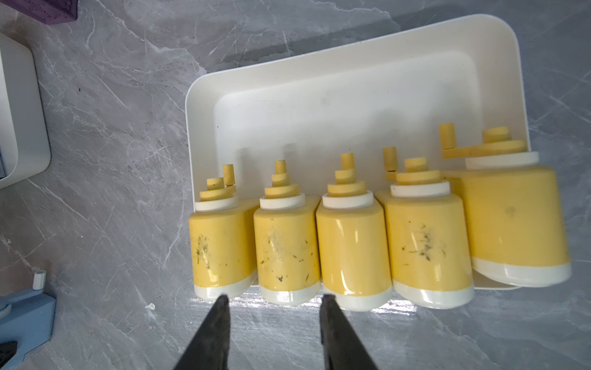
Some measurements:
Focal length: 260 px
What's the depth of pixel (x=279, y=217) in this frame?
About 0.179 metres.
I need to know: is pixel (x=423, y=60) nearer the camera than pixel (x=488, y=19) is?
No.
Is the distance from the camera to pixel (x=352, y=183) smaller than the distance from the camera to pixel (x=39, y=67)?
Yes.
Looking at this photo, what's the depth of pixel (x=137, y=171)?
About 0.301 metres.
